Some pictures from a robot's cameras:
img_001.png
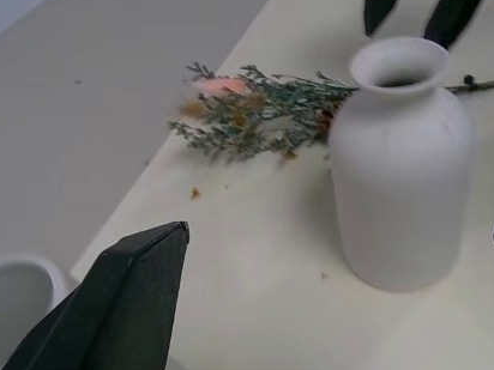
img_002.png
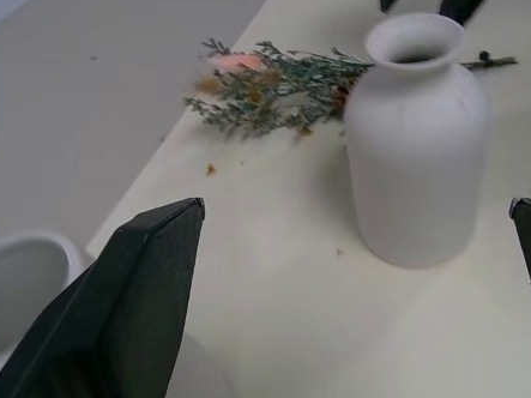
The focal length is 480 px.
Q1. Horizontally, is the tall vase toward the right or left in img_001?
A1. right

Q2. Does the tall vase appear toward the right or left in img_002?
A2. right

